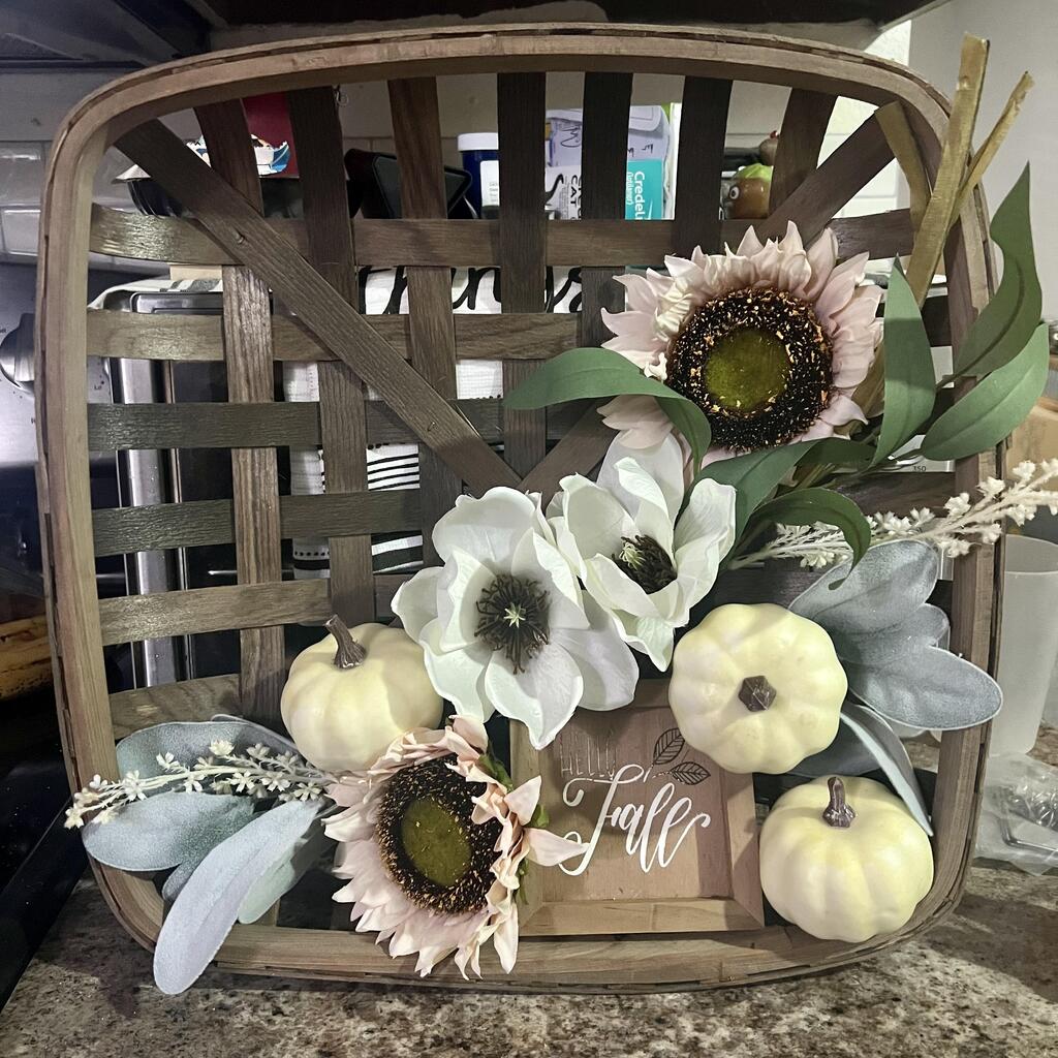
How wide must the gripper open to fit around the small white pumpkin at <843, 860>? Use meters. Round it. 0.08 metres
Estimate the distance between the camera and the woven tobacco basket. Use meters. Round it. 0.65 metres
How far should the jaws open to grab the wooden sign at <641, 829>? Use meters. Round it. 0.12 metres
